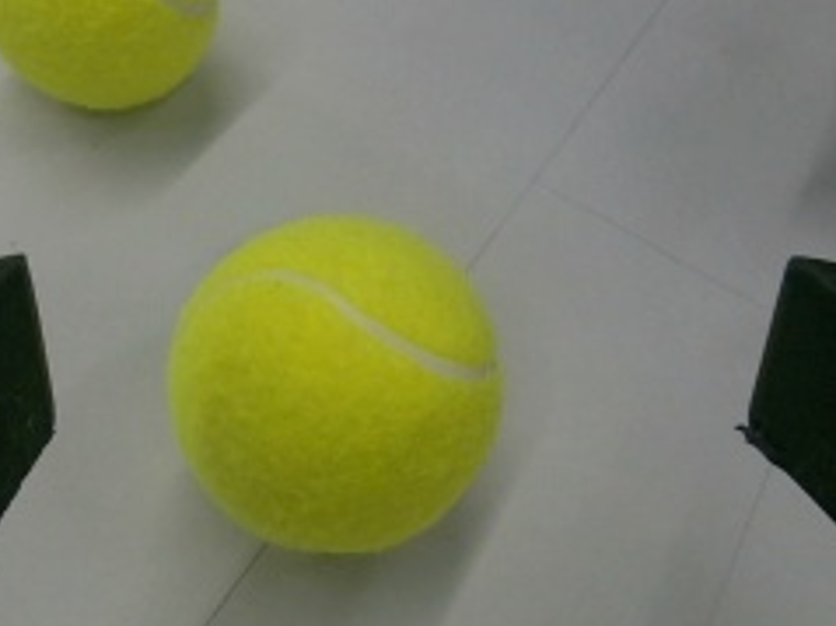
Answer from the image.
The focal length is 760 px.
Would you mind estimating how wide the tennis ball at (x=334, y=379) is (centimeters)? 6.1 cm
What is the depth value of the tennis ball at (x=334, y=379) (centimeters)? 12.3 cm
